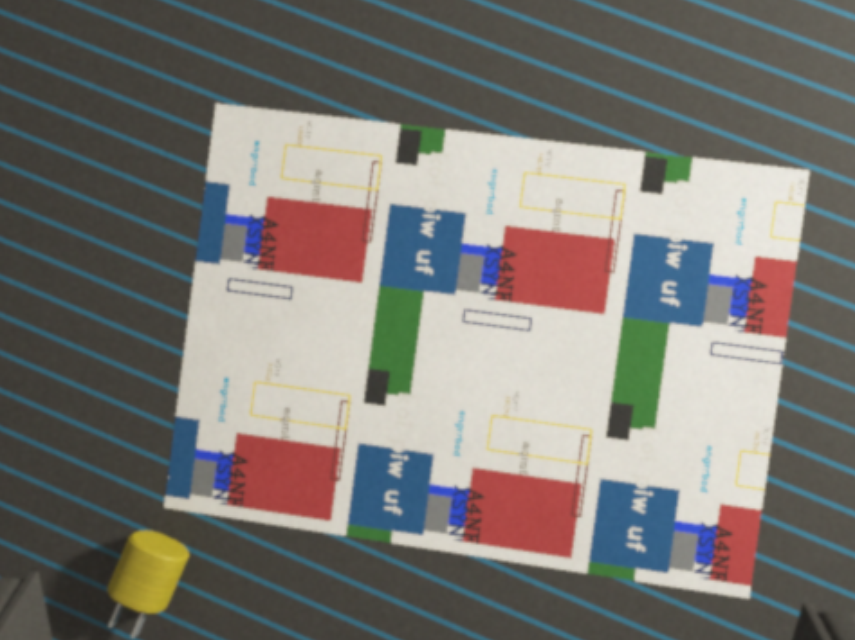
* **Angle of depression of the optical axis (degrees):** 85
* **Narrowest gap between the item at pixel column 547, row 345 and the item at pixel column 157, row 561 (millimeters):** 13
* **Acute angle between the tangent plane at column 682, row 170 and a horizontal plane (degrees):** 0
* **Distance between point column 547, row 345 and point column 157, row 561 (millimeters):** 218
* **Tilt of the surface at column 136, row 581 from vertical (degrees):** 90
